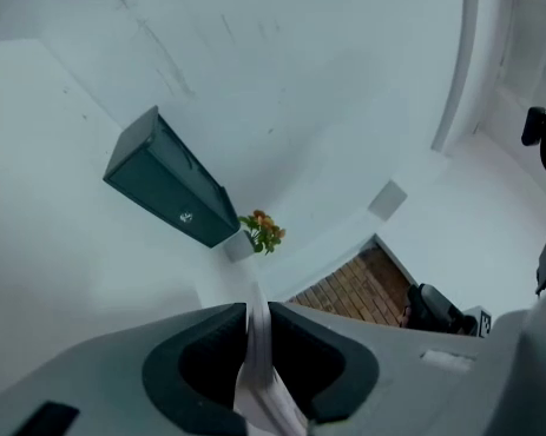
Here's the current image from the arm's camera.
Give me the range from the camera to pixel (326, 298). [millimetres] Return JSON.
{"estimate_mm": 1170}
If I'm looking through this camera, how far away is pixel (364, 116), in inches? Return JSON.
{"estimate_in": 20.7}
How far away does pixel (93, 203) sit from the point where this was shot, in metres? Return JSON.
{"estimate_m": 0.146}
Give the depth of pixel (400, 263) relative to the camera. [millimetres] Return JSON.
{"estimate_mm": 1033}
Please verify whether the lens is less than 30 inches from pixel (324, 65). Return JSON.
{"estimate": true}
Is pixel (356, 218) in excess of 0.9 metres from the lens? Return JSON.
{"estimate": true}
